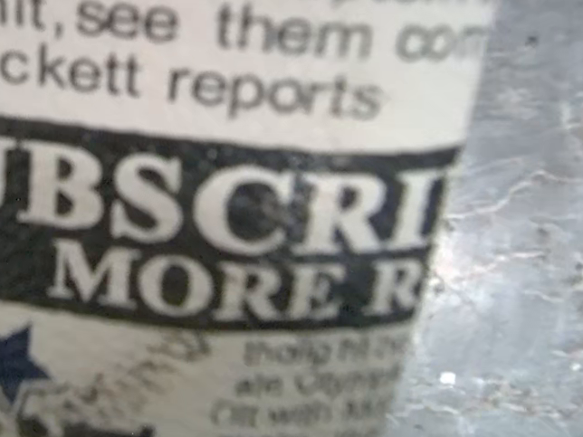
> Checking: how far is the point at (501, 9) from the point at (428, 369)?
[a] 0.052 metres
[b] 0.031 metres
a
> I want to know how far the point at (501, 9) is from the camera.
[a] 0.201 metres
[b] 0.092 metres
b
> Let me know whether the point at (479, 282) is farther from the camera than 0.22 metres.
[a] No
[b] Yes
a
